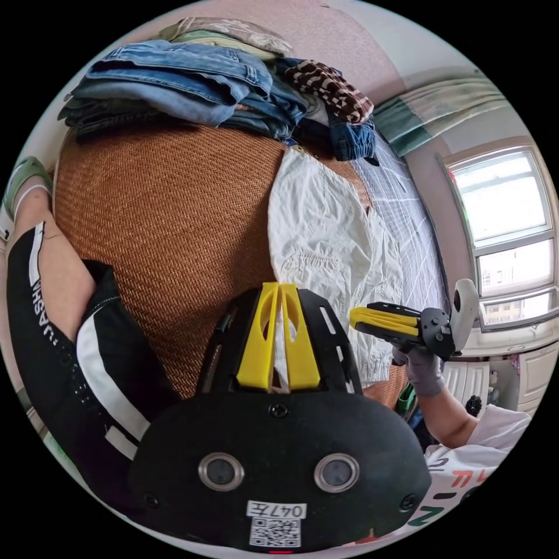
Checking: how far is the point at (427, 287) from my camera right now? 147.6 cm
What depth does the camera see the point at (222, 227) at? 30.4 cm
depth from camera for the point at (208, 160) 28.8 cm
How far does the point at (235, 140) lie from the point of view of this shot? 33.3 cm
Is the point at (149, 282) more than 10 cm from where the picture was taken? yes
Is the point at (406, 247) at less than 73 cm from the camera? no
